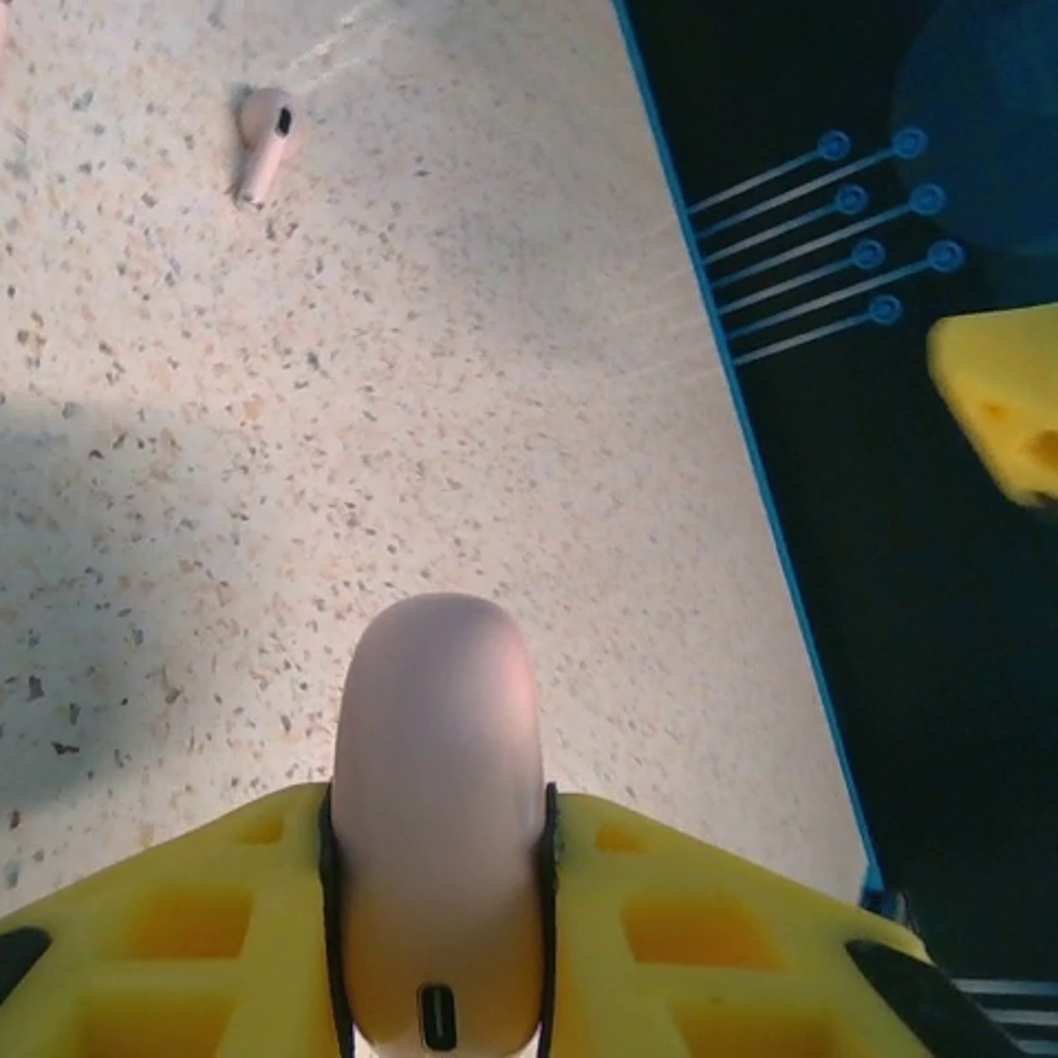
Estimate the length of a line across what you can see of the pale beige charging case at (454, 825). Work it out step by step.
Physical span ≈ 2.0 cm
Edge pixels: (333, 825), (543, 825)
Span in pixels = 543 − 333 = 210 px
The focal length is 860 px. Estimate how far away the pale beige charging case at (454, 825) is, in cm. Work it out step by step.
Depth = focal length × physical span / span in pixels = 860 × 2.0 / 210 = 8.2 cm
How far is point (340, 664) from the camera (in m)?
0.18
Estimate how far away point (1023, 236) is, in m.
0.49
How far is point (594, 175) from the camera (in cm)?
41.0
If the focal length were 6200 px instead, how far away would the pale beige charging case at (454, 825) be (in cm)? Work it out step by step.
Depth = focal length × physical span / span in pixels = 6200 × 2.0 / 210 = 59.0 cm
